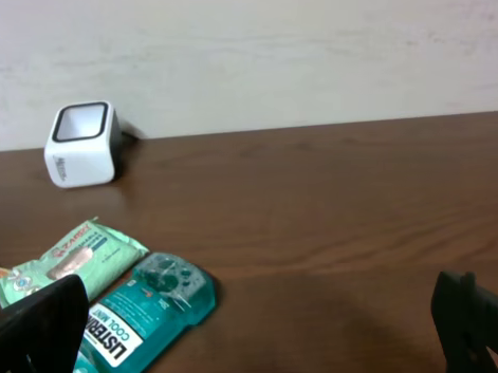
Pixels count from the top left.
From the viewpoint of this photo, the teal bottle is 259 millimetres away.
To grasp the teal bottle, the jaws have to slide left.
